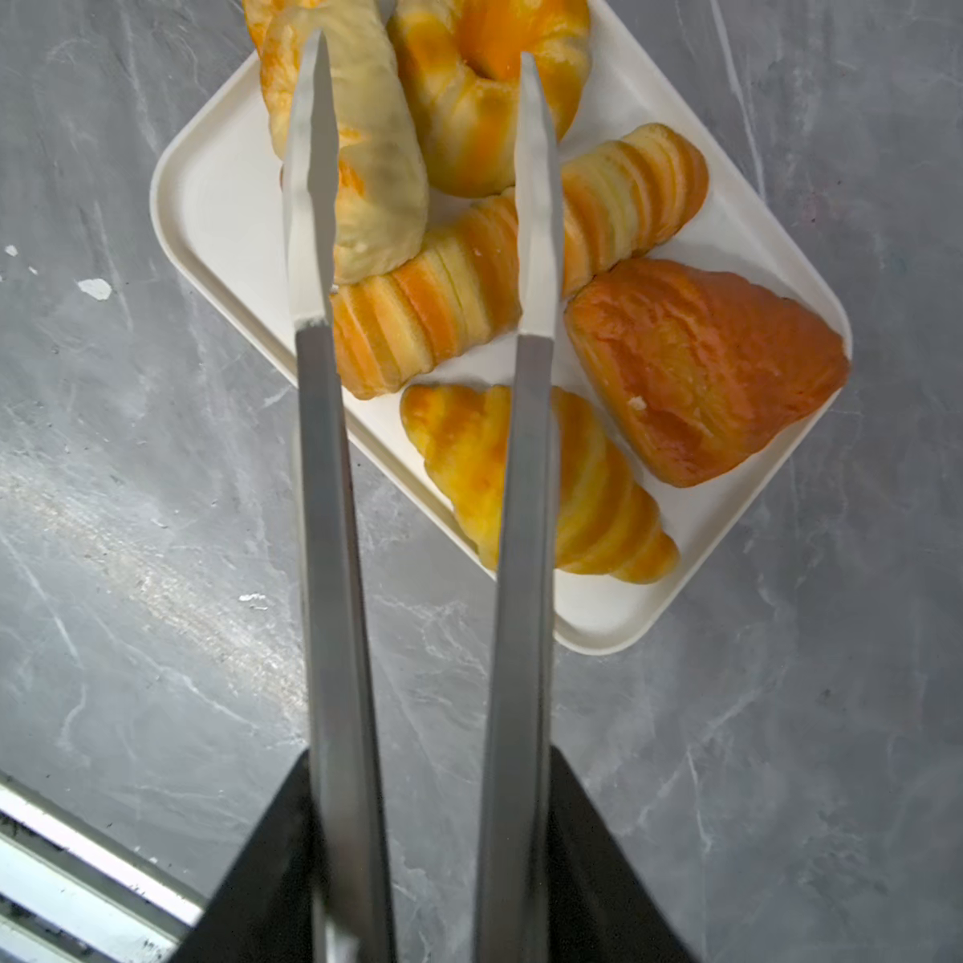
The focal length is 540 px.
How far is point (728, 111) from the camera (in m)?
0.28
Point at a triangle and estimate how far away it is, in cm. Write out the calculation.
Pixel: (698, 367)
Endpoints: (647, 258), (770, 442)
Size in pixels = sqrt((770 - 647)^2 + (442 - 258)^2) = 221 px
Actual size ≈ 9.6 cm
Distance from the camera = focal length * actual size / size in pixels = 540 * 9.6 / 221 = 23.5 cm
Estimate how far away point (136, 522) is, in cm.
24.8
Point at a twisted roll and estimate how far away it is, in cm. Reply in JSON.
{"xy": [381, 166], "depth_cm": 18.0}
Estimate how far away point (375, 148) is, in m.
0.18
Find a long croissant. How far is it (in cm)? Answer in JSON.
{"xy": [437, 306], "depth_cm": 22.9}
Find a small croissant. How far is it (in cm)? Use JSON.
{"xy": [606, 507], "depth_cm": 23.2}
